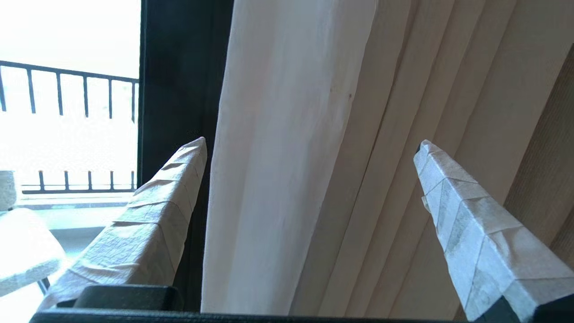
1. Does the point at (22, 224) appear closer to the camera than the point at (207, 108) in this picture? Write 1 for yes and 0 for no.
0
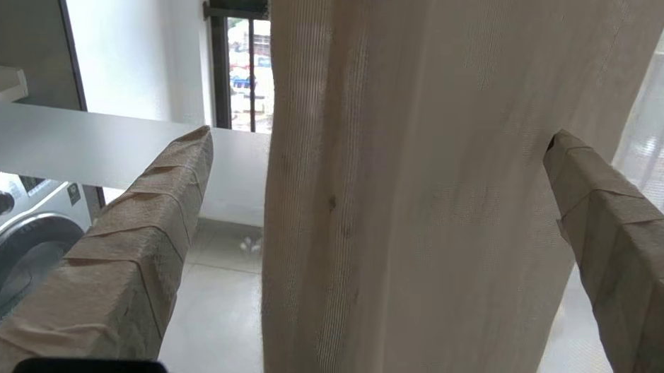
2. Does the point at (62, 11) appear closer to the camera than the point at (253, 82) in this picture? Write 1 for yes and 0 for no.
1
